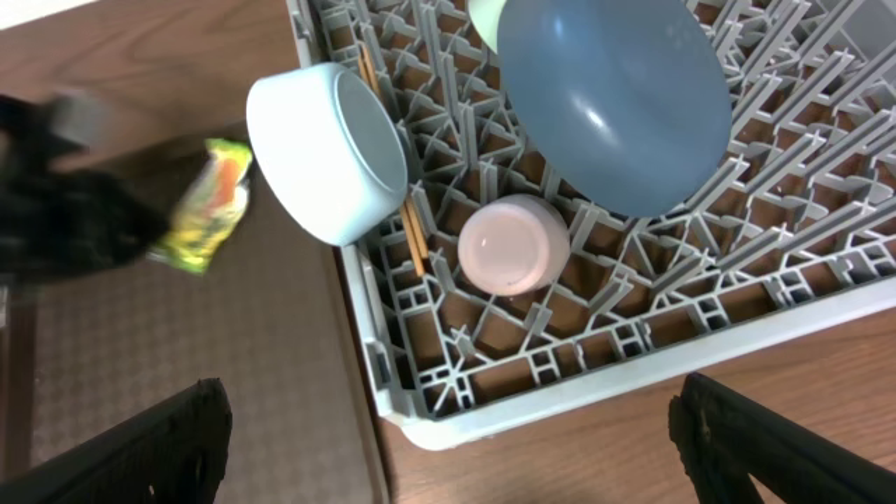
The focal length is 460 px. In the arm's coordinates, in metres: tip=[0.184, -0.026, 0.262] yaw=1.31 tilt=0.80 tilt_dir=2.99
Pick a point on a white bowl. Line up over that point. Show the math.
White bowl: pixel (322, 130)
Going straight down, the gripper lands at: (481, 421)
Error right in the picture ≈ -0.079 m
Error up in the picture ≈ 0.149 m
Picture right, in the arm's axes = (cos(yaw), sin(yaw)) = (cos(1.31), sin(1.31)) = (0.258, 0.966)
Picture up, in the arm's axes = (-sin(yaw), cos(yaw)) = (-0.966, 0.258)
Move = error right × picture right + error up × picture up = -0.079 × (0.258, 0.966) + 0.149 × (-0.966, 0.258) = (-0.164, -0.038) m
Target = tip + move = (0.184, -0.026) + (-0.164, -0.038) = (0.020, -0.064) m
Distance to move = √((-0.164)² + (-0.038)²) = 0.168 m
Lined up already (within 0.02 m)? 0.168 ≥ 0.02, so no
